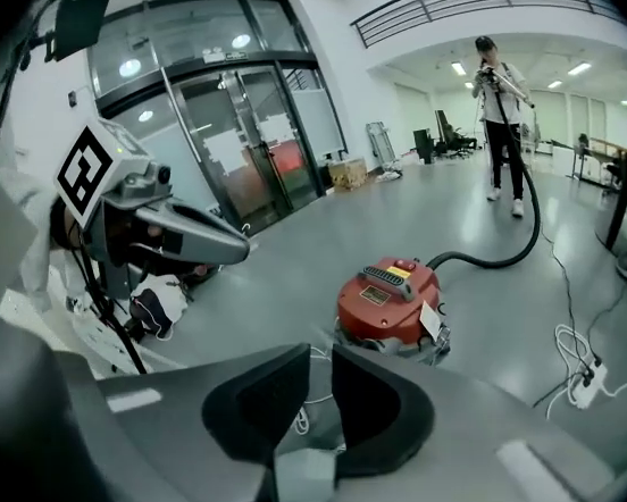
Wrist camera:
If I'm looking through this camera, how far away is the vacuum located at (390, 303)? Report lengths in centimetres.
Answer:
I'd estimate 34.6 cm.
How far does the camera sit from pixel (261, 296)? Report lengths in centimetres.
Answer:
126.4 cm, roughly.
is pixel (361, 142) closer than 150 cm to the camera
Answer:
no
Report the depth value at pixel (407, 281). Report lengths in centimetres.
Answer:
Pixel (407, 281) sits about 33.9 cm away.
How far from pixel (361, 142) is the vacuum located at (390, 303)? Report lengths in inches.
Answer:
Best guess: 147.1 in.
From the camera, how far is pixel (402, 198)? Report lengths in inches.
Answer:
It's roughly 79.1 in from the lens.
